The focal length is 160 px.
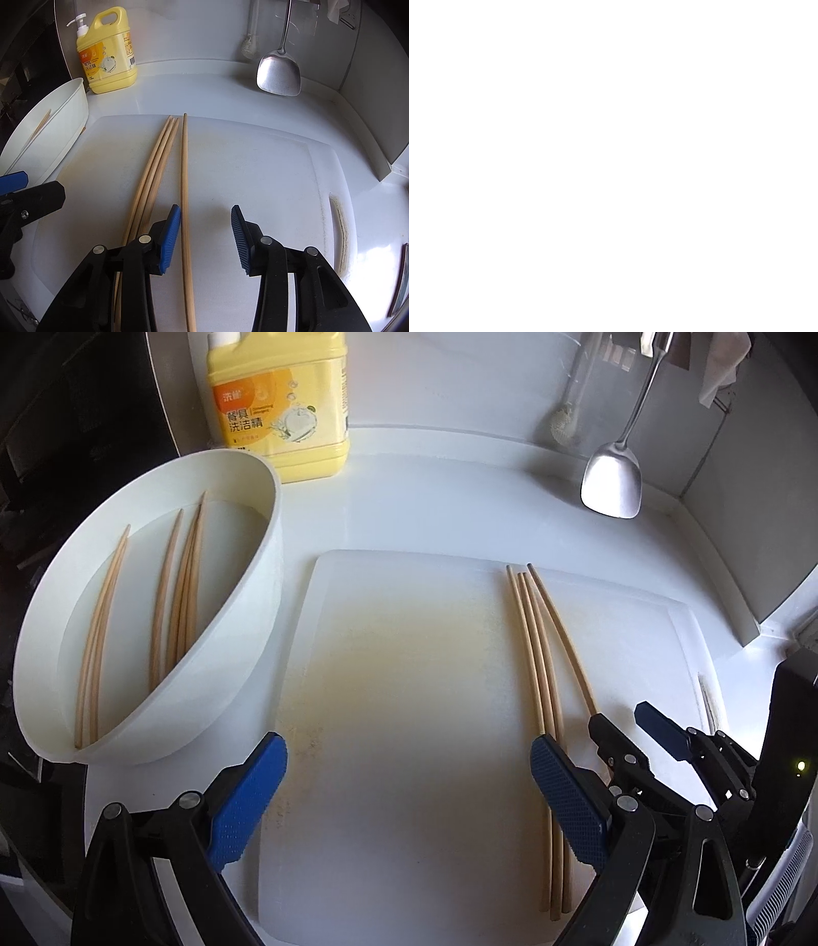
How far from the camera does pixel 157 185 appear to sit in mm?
143

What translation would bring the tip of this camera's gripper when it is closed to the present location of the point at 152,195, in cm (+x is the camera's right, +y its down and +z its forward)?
(-5.0, -1.7, 0.7)

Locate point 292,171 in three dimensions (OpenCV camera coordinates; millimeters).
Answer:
(95, -3, 155)

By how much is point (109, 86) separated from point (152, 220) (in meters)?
0.354

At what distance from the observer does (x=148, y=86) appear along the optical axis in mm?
293

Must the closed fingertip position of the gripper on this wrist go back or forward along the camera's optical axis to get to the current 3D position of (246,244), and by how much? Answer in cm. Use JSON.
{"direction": "back", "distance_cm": 5.4}

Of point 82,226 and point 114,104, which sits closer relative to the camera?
point 82,226

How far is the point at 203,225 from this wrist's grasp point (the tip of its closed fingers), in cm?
0.8

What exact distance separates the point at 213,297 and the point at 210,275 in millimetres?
19

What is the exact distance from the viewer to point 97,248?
62 millimetres

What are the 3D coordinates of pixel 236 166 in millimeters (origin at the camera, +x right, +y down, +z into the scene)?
(31, -8, 157)

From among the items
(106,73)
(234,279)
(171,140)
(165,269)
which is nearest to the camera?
(165,269)

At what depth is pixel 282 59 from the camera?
0.706 ft

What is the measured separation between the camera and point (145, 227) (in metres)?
0.120

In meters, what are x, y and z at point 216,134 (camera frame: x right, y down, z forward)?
(0.013, -0.048, 0.184)

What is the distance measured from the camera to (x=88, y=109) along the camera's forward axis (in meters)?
0.261

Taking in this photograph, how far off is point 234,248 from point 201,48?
392 mm

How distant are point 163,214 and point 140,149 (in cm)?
8.5

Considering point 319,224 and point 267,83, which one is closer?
point 319,224

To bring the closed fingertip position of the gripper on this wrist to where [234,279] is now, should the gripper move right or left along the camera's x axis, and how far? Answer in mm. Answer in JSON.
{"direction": "right", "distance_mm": 21}

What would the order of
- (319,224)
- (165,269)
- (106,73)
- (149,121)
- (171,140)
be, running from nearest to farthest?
(165,269) < (319,224) < (171,140) < (149,121) < (106,73)

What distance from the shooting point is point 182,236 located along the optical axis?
118 mm

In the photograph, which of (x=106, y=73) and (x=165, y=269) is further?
(x=106, y=73)

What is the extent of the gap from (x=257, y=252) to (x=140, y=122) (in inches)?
8.28

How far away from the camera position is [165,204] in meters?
0.133

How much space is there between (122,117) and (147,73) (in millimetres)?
210

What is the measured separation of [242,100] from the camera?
0.819 ft
